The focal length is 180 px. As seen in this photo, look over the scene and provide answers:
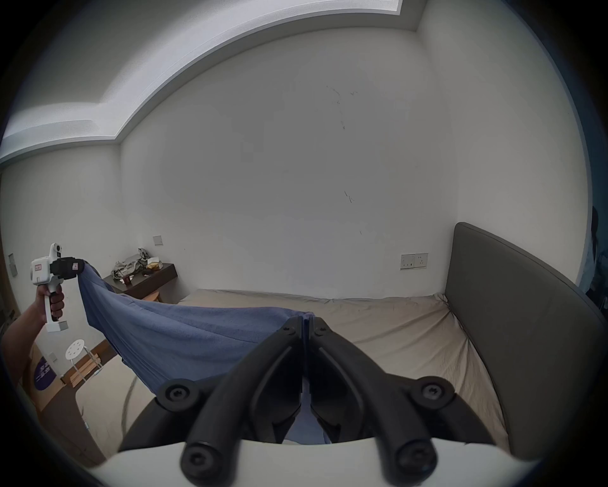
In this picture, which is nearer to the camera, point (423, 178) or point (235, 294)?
point (423, 178)

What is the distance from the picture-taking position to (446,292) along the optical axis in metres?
0.876

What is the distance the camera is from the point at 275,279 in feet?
4.007

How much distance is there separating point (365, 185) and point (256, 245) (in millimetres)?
771

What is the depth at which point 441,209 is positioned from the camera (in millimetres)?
823

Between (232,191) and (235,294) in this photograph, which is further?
(235,294)

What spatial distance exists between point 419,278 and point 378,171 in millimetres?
698

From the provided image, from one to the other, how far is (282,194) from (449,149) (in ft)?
3.394

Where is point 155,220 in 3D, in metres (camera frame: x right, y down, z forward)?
(-1.457, -0.233, 1.382)

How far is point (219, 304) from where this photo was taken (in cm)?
119.4

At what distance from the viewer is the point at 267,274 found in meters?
1.225

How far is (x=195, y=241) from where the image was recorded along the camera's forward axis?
131.1 centimetres

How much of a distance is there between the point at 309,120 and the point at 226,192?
0.699m

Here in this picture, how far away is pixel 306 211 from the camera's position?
3.372 ft

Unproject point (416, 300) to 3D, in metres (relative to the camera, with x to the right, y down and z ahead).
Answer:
(0.712, 0.356, 0.959)

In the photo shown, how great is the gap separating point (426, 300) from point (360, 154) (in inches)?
37.77

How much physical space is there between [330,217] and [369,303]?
22.81 inches

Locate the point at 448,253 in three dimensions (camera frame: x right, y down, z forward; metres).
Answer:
(0.889, 0.061, 0.876)

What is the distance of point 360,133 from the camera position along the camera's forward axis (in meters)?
0.823

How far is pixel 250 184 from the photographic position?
1.057 metres

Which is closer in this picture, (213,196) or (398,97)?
(398,97)
